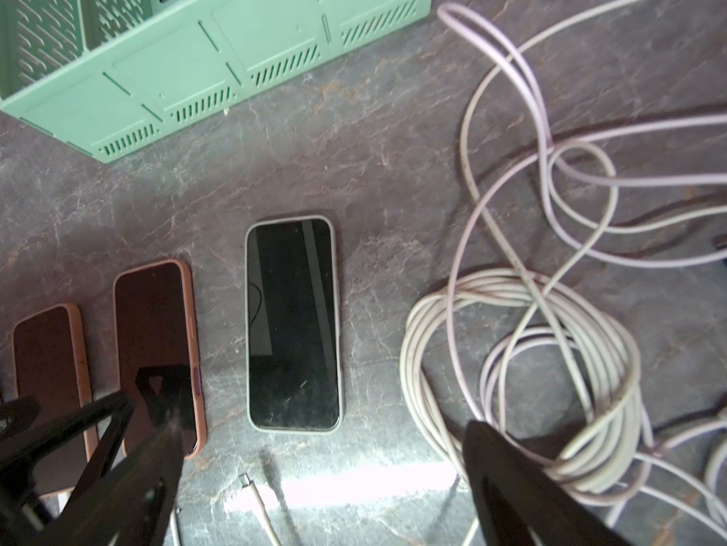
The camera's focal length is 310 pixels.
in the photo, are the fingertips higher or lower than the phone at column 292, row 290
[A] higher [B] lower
B
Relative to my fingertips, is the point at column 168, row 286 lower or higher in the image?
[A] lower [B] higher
B
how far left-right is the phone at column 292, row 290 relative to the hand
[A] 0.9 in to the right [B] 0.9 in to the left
B
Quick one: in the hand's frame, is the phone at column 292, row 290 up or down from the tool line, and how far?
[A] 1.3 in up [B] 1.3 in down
B
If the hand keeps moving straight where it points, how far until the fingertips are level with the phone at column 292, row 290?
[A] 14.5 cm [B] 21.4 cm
A
